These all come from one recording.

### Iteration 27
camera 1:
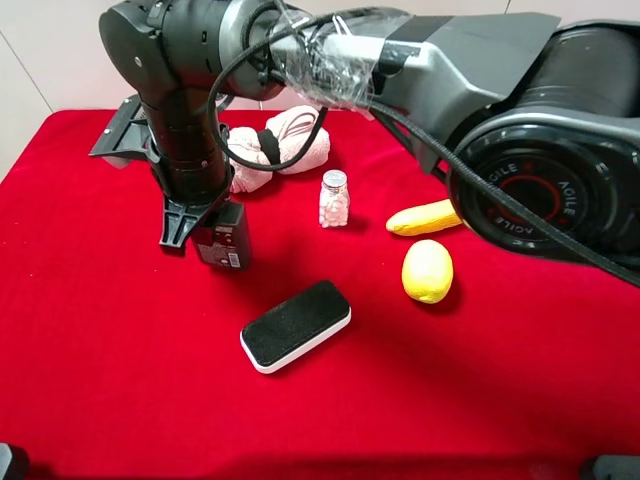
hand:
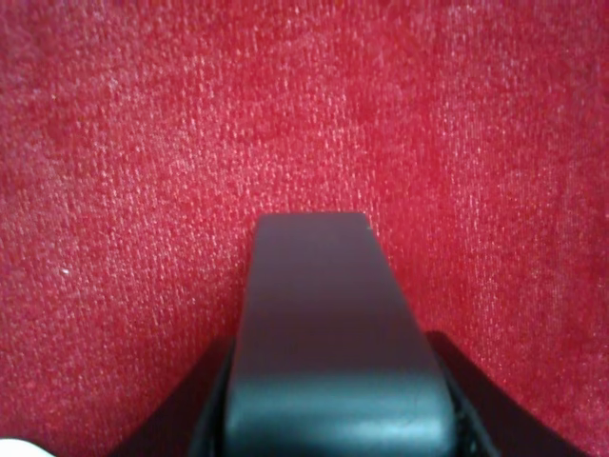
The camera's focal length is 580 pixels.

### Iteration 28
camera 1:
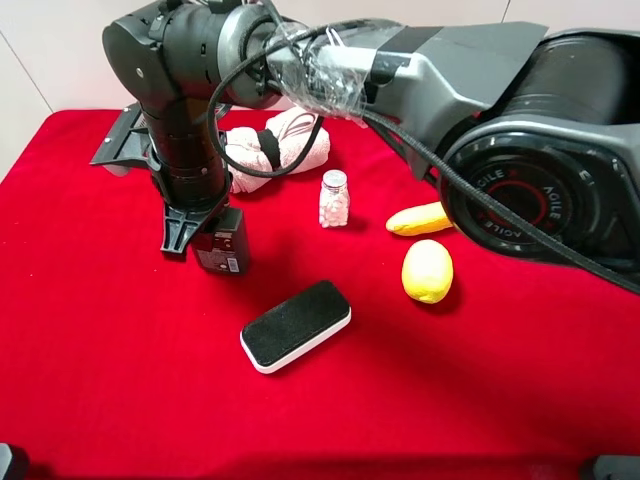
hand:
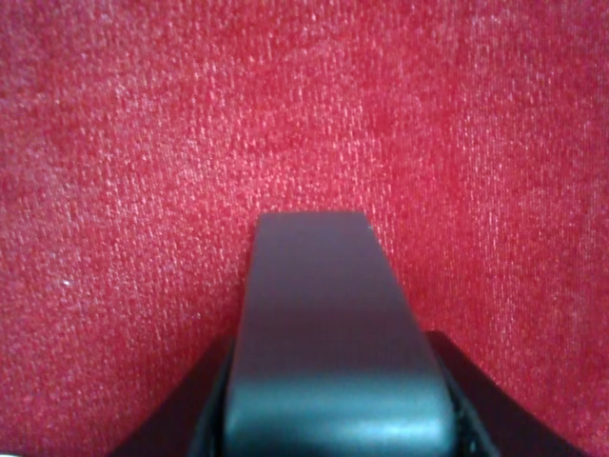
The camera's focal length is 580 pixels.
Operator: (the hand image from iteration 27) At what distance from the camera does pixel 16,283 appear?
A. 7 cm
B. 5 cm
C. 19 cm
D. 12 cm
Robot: C. 19 cm
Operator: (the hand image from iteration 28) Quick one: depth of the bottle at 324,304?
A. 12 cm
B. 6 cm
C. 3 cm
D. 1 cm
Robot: A. 12 cm
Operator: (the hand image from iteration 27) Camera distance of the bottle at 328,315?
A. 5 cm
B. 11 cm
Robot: B. 11 cm
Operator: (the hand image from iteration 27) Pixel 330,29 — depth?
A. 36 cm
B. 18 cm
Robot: B. 18 cm
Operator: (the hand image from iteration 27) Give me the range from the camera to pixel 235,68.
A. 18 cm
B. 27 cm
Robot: A. 18 cm
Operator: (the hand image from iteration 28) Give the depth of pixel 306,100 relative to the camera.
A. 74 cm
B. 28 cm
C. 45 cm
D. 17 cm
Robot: D. 17 cm
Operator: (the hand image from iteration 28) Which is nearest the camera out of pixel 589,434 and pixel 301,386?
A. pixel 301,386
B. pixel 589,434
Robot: A. pixel 301,386
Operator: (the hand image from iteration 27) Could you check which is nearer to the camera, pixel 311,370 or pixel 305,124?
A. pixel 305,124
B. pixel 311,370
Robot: B. pixel 311,370
